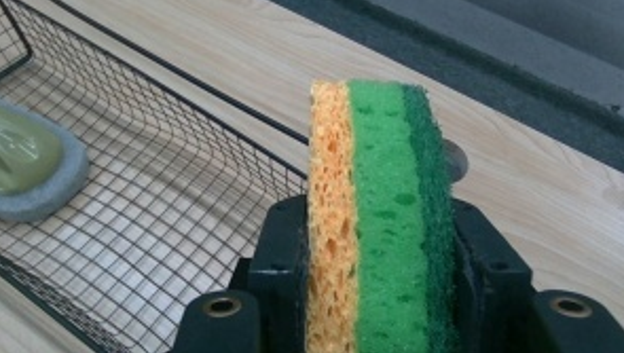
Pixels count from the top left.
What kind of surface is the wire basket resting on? A light wood-grain surface
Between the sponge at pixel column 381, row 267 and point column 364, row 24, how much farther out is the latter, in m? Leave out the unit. 1.343
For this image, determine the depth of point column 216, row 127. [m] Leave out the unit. 0.394
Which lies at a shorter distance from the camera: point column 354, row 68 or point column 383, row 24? point column 354, row 68
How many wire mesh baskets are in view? One
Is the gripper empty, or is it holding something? The gripper is holding a layered sponge between its jaws.
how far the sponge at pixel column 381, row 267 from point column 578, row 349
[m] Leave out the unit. 0.030
